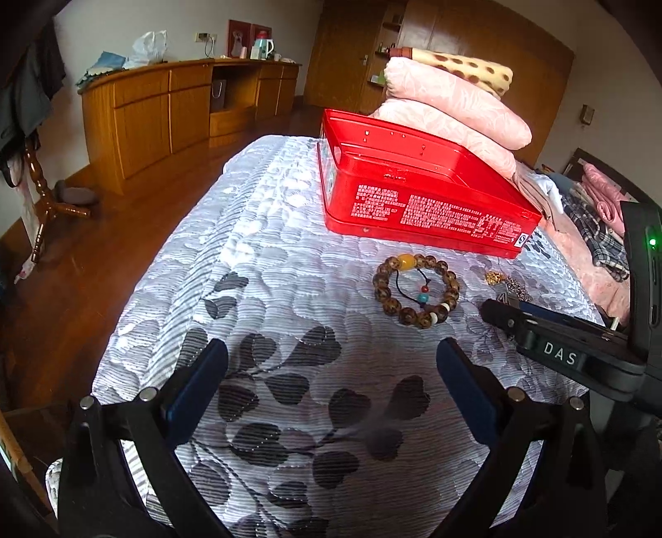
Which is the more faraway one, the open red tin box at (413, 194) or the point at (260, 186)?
Probably the point at (260, 186).

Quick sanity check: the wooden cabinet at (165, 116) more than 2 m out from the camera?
no

